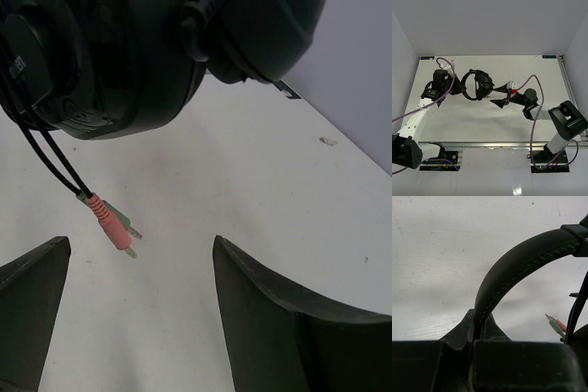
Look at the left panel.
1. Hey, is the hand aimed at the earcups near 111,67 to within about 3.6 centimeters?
no
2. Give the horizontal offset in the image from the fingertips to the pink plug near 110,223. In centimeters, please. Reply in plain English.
The horizontal offset in the image from the tool tip to the pink plug near 110,223 is 1.4 centimeters to the left.
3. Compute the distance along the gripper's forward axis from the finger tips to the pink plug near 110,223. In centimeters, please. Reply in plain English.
Projected onto the approach axis, the distance from the fingertips to the pink plug near 110,223 comes to 0.8 centimeters.
